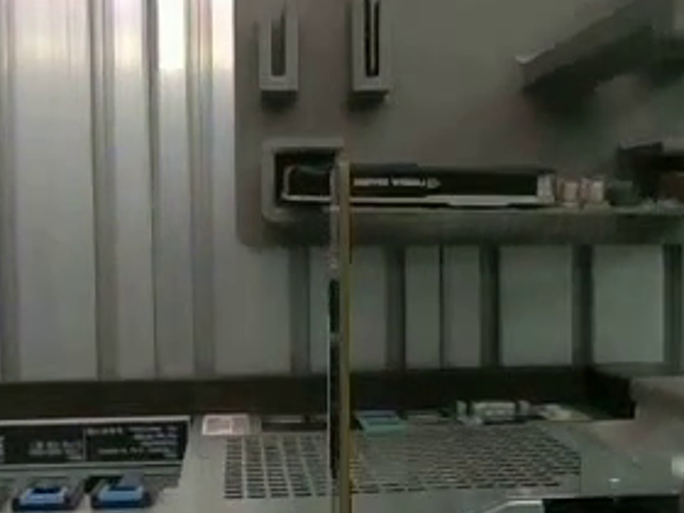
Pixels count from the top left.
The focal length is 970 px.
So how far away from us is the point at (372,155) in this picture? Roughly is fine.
Its depth is about 39 centimeters.

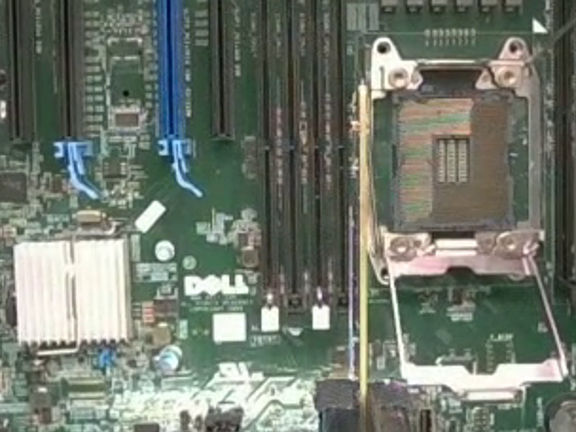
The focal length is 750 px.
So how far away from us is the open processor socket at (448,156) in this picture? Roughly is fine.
Its depth is about 31 centimeters.

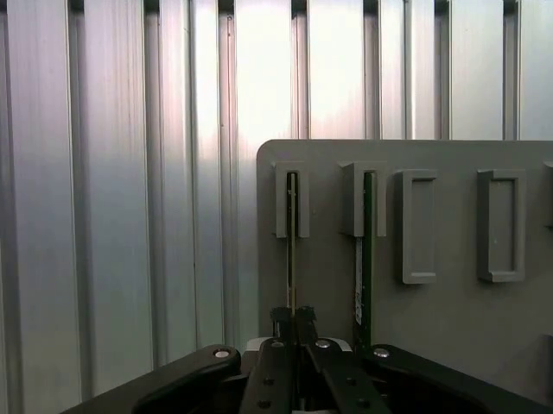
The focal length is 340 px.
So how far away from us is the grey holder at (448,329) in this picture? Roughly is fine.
Its depth is about 18 centimeters.

